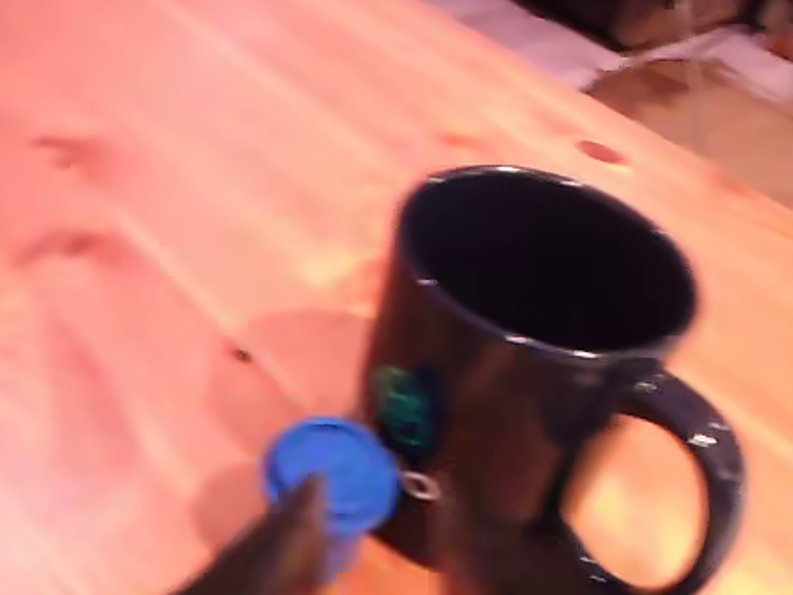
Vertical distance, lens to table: 22.1cm
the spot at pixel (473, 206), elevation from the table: 7.9cm
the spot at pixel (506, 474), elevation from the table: 4.3cm
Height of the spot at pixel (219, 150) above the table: 0.0cm
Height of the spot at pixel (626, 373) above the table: 8.5cm
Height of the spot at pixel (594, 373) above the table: 8.5cm
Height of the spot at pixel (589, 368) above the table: 8.6cm
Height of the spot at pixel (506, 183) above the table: 8.7cm
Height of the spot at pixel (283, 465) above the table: 4.5cm
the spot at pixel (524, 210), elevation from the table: 7.9cm
